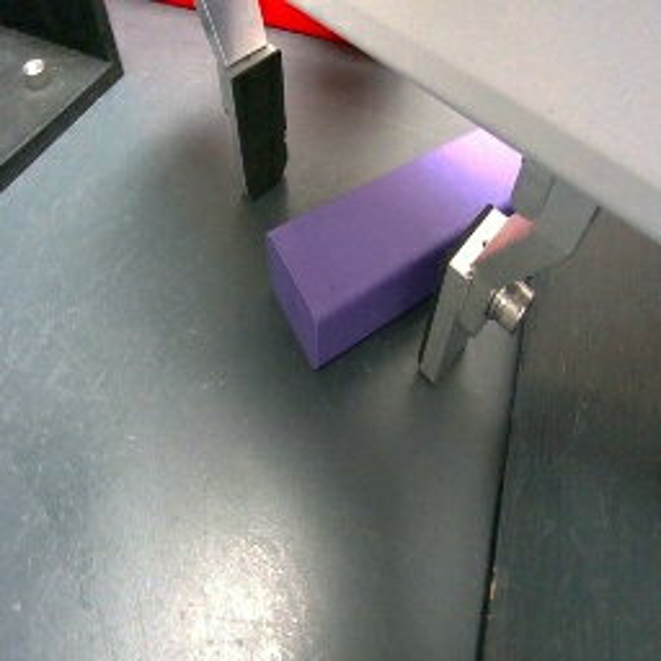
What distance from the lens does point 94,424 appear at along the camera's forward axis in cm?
12.0

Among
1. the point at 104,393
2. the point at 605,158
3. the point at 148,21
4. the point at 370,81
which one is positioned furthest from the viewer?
the point at 148,21

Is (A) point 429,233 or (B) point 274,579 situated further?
(A) point 429,233

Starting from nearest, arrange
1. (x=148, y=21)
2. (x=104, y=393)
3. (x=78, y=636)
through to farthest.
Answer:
1. (x=78, y=636)
2. (x=104, y=393)
3. (x=148, y=21)

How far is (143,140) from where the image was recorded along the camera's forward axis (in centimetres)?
18.4

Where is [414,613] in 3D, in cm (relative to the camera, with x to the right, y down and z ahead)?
(2.3, 5.2, 9.9)

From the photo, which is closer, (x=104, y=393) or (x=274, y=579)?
(x=274, y=579)

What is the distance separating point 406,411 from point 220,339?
2.48 inches

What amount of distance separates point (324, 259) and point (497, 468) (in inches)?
2.70

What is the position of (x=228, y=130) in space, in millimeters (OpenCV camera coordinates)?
(-44, -71, 188)

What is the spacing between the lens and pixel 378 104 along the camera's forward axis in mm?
201

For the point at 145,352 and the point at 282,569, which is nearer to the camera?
the point at 282,569

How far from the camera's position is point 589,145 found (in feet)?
0.193

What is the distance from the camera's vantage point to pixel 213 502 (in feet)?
0.362

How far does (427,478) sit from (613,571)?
0.149ft

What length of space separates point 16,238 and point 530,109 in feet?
0.578

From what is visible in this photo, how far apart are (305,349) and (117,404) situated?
59mm

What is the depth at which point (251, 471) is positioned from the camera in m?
0.114

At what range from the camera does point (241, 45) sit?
14.7cm

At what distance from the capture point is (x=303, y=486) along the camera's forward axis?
0.113 metres

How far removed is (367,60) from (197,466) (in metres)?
0.186

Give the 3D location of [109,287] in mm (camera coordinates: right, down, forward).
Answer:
(-77, -11, 144)

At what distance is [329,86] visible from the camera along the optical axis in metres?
0.208
